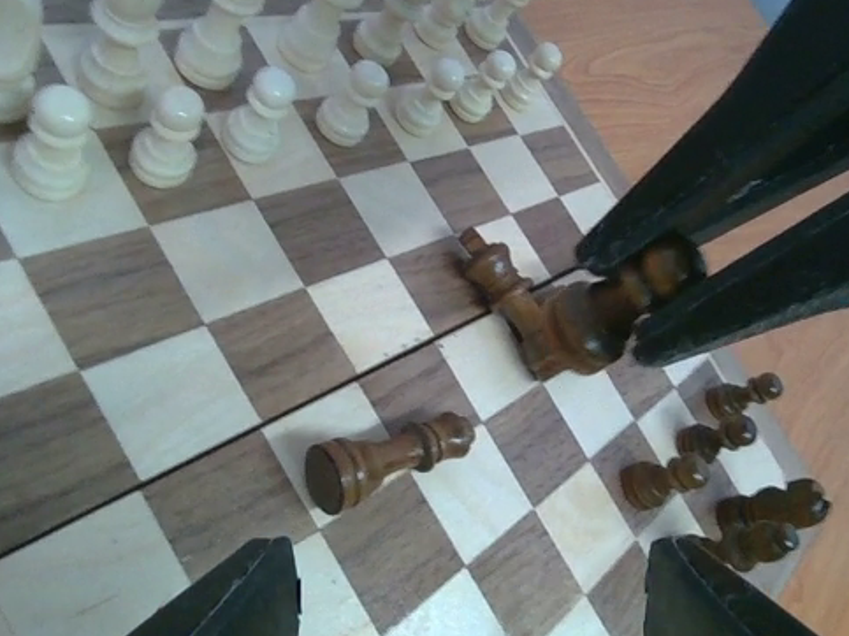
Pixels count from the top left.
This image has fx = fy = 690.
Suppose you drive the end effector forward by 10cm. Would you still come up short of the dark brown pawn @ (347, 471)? No
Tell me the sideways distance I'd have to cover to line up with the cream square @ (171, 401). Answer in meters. The side-to-side move that centers the gripper on the cream square @ (171, 401) is 0.070m to the left.
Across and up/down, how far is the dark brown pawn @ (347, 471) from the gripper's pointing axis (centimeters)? The alignment correction needed for the dark brown pawn @ (347, 471) in the end effector's frame is 2.9cm to the left and 2.3cm down.
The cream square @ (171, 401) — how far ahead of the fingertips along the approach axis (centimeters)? For the fingertips to be even with the cream square @ (171, 401), the arm must advance 6.5cm.
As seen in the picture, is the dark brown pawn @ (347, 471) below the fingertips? No.
